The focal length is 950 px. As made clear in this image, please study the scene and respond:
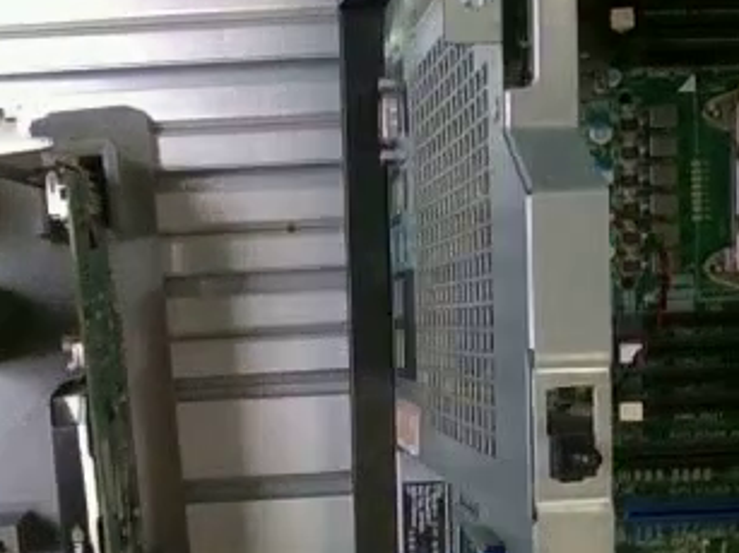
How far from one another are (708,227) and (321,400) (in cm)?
15.5

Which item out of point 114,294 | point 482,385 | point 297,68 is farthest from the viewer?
point 297,68

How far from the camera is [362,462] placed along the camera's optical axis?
349 millimetres

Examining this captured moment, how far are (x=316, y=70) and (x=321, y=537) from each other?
0.590 feet

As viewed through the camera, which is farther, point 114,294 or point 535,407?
point 114,294

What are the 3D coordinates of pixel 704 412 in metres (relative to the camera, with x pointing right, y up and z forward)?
(0.122, -0.051, 0.367)

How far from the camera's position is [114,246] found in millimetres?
356

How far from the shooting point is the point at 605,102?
0.368m

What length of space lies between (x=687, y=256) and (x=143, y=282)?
202 mm

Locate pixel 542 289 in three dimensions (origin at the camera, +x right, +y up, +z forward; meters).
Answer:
(0.035, -0.003, 0.203)

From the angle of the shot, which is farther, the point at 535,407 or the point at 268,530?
the point at 268,530

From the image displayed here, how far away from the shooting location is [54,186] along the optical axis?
0.274 m

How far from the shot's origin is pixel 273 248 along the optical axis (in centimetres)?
36.7

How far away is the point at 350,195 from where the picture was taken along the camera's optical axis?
35.2cm

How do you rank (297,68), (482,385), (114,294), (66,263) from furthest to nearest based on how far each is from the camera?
(297,68) > (66,263) > (114,294) > (482,385)

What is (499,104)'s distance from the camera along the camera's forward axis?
223 mm

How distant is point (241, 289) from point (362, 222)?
0.176 ft

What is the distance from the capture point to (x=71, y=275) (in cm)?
34.7

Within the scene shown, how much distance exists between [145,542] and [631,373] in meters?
0.187

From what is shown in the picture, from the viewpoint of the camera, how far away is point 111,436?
29.3 centimetres

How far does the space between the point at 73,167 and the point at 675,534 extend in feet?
0.837

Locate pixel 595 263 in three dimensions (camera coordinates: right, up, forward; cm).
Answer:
(4.6, 0.2, 20.5)

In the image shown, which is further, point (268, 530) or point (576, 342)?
point (268, 530)
